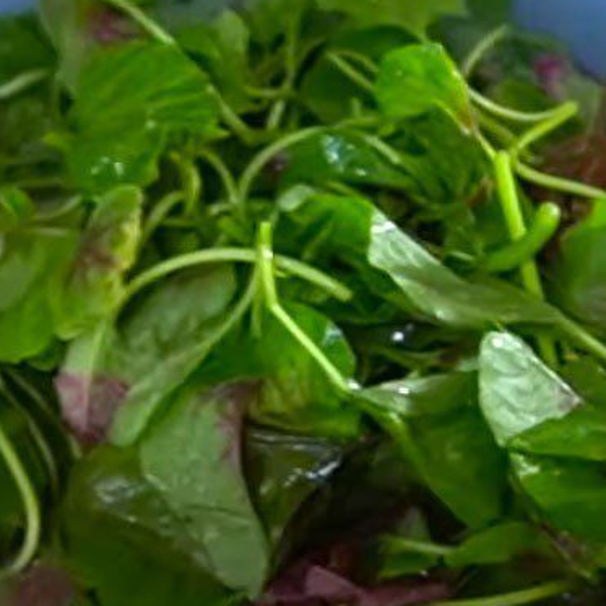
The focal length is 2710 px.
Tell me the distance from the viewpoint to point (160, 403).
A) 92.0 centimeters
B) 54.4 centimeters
B

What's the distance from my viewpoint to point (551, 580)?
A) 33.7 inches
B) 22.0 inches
B

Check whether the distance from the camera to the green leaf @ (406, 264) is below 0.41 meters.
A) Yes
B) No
B

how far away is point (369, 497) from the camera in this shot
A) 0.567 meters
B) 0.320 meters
A

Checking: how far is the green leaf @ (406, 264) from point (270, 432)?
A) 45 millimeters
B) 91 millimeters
A

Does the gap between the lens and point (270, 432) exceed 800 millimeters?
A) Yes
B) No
B

